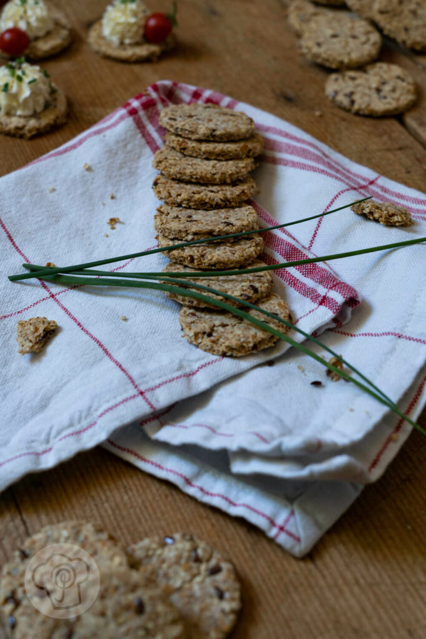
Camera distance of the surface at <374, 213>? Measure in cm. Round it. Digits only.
43

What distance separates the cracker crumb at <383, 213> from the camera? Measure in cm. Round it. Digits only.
43

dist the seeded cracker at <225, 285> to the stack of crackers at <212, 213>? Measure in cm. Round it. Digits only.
5

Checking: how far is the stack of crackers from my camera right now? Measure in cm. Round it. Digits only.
42

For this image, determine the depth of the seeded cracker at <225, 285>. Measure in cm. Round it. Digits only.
39

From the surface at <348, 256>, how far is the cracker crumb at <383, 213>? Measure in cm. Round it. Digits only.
3

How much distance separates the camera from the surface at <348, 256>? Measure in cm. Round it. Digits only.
42

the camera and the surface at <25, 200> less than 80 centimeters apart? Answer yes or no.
yes

